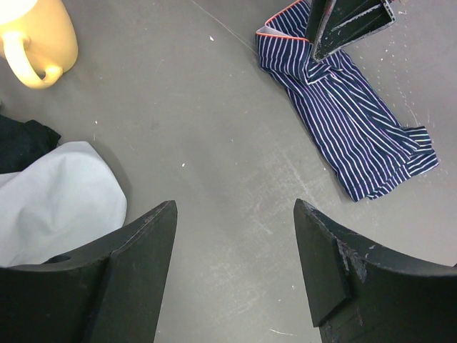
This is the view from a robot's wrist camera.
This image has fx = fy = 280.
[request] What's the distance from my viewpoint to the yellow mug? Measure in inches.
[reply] 9.5 inches.
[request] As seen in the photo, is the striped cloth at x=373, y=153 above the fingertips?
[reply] Yes.
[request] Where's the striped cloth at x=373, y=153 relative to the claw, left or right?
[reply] Right.
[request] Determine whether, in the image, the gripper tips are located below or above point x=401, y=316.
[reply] Above.
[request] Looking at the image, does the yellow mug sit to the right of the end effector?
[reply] No.
